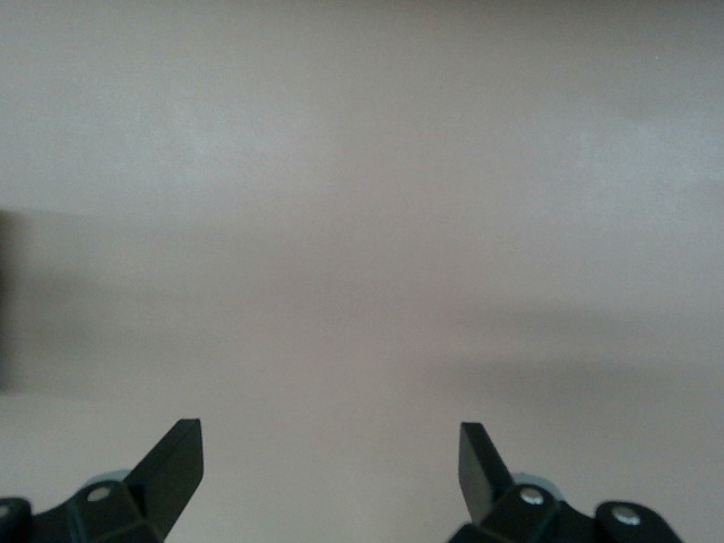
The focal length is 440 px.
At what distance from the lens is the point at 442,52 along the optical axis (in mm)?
511

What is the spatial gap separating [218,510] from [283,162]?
483mm

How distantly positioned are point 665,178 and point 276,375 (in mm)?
539

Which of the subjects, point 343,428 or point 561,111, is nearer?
point 561,111

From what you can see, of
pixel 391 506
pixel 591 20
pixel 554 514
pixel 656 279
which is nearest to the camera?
pixel 554 514

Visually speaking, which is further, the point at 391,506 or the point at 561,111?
the point at 391,506

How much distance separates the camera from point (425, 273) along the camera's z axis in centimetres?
54.7

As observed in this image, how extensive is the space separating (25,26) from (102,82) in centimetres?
11.0

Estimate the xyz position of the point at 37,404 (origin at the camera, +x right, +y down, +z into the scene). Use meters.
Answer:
(-0.448, 0.180, 0.594)

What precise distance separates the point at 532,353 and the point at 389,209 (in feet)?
0.843

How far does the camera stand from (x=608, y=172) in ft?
1.711

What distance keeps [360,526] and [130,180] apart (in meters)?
0.550

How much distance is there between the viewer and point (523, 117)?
51.7cm

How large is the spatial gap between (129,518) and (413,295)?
0.467m

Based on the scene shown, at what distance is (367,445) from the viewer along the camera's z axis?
1.908ft

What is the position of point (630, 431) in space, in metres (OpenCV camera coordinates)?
(0.345, 0.205, 0.562)

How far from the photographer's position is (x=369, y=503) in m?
0.592

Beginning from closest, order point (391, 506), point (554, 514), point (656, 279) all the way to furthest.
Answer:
point (554, 514)
point (656, 279)
point (391, 506)

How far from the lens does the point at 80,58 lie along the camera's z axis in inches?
20.87

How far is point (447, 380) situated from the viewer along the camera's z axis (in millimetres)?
565

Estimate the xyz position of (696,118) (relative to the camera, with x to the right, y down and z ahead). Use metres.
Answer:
(0.389, -0.182, 0.509)

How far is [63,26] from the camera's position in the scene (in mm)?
526
